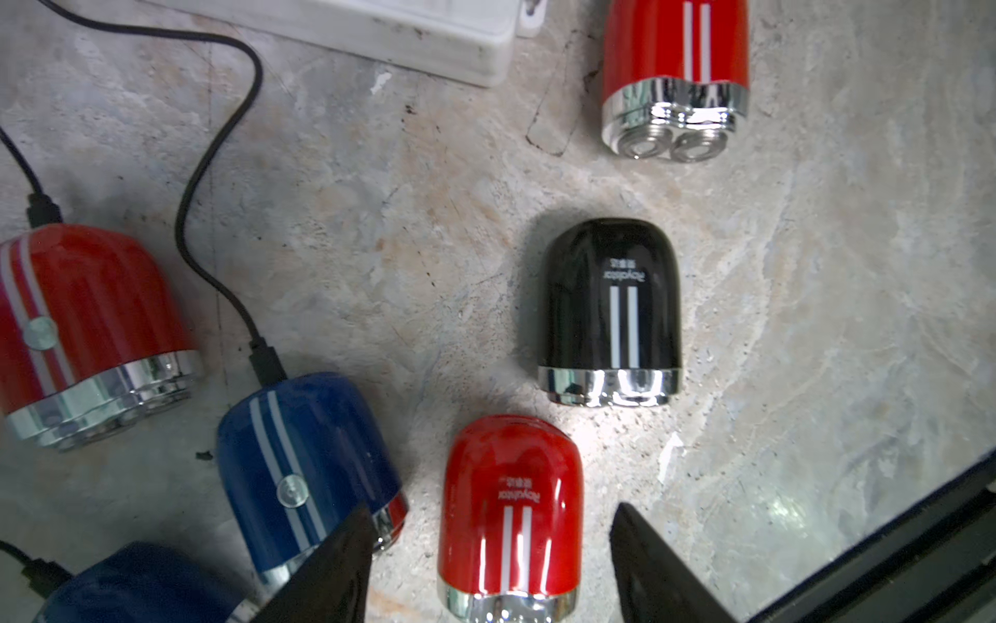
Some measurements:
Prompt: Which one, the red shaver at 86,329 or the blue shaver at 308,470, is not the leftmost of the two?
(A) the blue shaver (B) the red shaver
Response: A

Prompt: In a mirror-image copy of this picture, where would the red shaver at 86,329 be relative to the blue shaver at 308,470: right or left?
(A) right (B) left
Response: A

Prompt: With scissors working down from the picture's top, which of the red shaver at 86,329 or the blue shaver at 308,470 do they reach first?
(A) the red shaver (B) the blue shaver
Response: A

